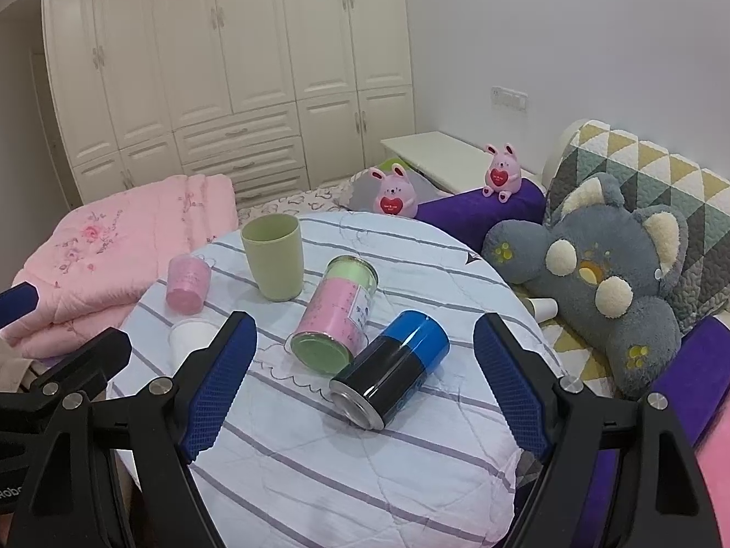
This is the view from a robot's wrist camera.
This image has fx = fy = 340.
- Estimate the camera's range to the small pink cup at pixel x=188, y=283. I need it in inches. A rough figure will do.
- around 16 inches
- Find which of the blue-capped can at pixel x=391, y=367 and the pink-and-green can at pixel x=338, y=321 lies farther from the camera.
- the pink-and-green can
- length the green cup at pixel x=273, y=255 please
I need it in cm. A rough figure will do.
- around 12 centimeters
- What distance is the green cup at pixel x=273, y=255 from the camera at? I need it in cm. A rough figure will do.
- around 41 centimeters
